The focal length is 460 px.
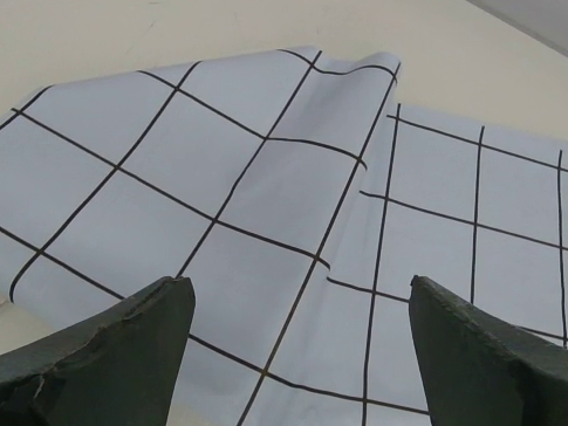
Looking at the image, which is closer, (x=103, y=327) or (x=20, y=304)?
(x=103, y=327)

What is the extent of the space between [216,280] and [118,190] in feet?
0.332

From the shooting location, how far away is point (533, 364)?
7.5 cm

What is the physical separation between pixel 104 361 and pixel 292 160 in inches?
11.71

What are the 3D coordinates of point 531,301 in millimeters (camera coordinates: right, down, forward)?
(207, 74, 373)

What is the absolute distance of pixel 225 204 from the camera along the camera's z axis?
1.187ft

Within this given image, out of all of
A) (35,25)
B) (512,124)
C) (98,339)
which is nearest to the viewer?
(98,339)

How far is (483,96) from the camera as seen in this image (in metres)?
0.454

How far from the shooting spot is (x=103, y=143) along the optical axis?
35.8cm

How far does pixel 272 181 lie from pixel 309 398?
165 millimetres

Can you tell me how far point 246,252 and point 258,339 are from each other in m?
0.067

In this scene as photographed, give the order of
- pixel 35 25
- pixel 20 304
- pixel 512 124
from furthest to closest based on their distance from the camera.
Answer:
pixel 512 124, pixel 35 25, pixel 20 304

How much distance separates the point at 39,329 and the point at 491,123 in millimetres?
423

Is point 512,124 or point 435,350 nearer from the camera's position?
point 435,350

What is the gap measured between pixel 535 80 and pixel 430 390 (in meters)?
0.457

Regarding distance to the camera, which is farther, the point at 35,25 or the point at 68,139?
the point at 35,25

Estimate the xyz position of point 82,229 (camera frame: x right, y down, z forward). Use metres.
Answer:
(-0.140, 0.012, 0.322)

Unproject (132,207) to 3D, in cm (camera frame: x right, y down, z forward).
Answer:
(-11.2, -0.4, 34.5)

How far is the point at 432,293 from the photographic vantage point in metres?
0.124

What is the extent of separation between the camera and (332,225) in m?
0.339

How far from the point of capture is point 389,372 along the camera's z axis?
33.0cm

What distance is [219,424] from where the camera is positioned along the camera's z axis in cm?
28.3

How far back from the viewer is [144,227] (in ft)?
1.124
